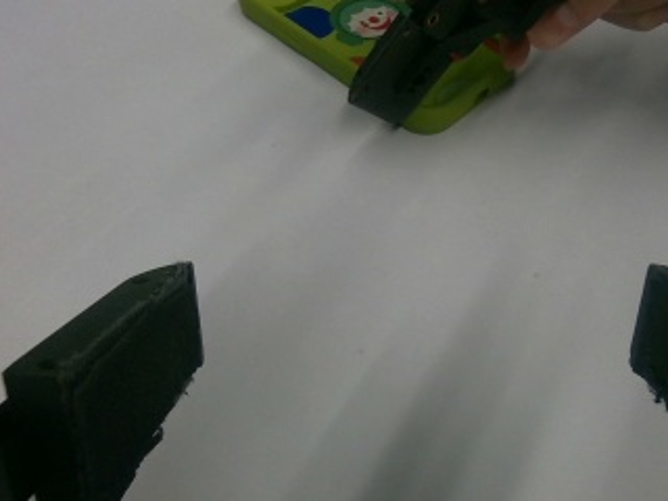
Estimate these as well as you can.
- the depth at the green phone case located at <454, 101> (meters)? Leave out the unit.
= 0.196
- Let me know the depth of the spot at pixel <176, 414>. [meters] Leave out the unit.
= 0.146
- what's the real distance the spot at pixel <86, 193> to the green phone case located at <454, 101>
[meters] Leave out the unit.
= 0.161
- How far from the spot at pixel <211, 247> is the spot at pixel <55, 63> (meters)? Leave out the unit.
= 0.148
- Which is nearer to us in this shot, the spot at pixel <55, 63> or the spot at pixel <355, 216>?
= spot at pixel <355, 216>
